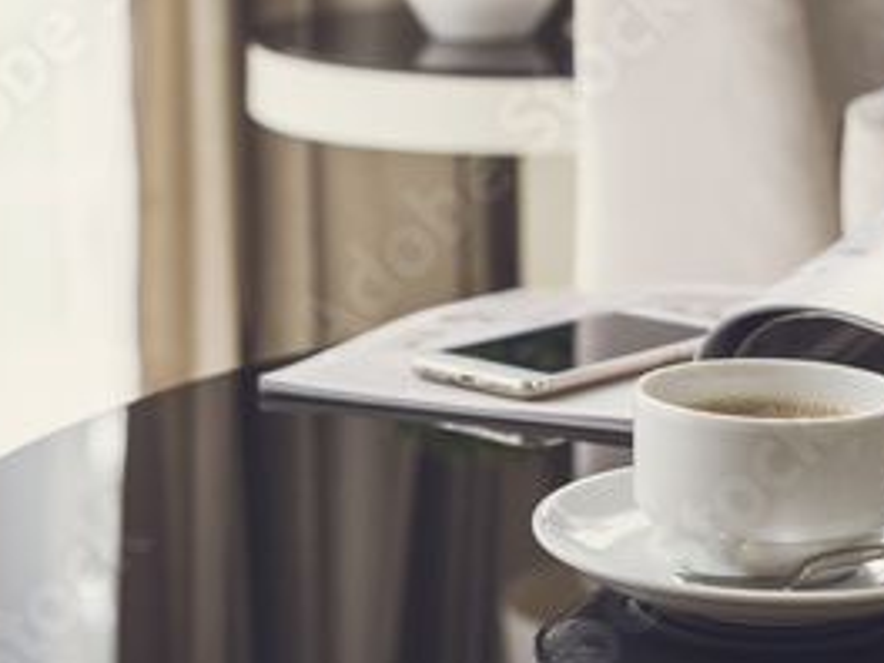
What distance separates the white saucer at column 654, row 580 from the camera?
96.4 cm

Depth estimate for the open magazine at column 875, row 303, please.
115.3 cm

Does pixel column 380, row 370 appear closer to the camera than pixel column 657, row 463 in this picture? True or false?
false

Give me the direct distance from the silver teaspoon at column 882, row 550 to the white saucer at column 654, row 580.
7.1 cm

Guess how far the white coffee cup at column 781, row 460 is from the lens.
96.1 cm

Give me the depth of the smartphone at column 564, row 353.
123.1 cm

Find the distance between the silver teaspoon at column 882, row 550 and the camera.
96.5 cm

Depth estimate for pixel column 122, row 513, please.
109.8 cm

